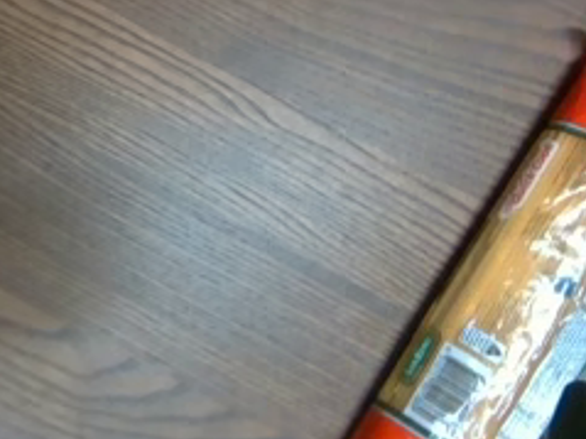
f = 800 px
Compute the depth of the spot at pixel (236,118) in camera coordinates. (in centimetres) Tell me briefly. Roughly 44.0 cm.
The spot at pixel (248,50) is how far from the spot at pixel (128,13), in centimetres? Tell me briefly. 6.9 cm or so.
the depth at the spot at pixel (491,229), in centimetres? Tell me briefly. It's 46.6 cm away.
How far does the spot at pixel (248,50) lie from the point of view of this shot, in centimetres? Tell me briefly. Roughly 44.0 cm.
Tell me if the spot at pixel (258,388) is nearer to the camera than 91 cm. Write 1 for yes and 0 for no. 1
In this photo, does the spot at pixel (128,13) lie less than 80 cm from the point the shot was taken from? Write 1 for yes and 0 for no. 1
Along the viewing direction, how far away is the spot at pixel (570,361), in centimetres? Tell me briefly. I'd estimate 45.7 cm.
